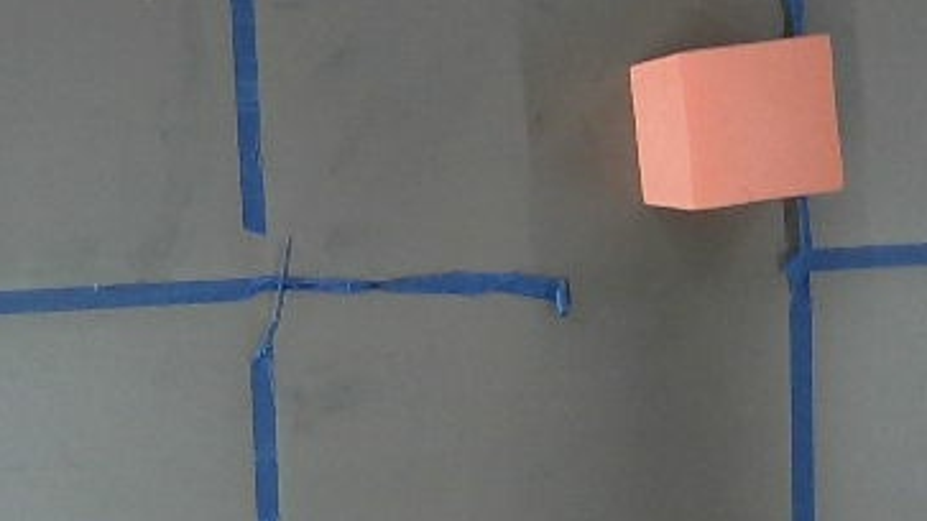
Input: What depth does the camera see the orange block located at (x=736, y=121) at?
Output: 45.2 centimetres
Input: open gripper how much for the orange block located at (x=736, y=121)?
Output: 7.7 centimetres
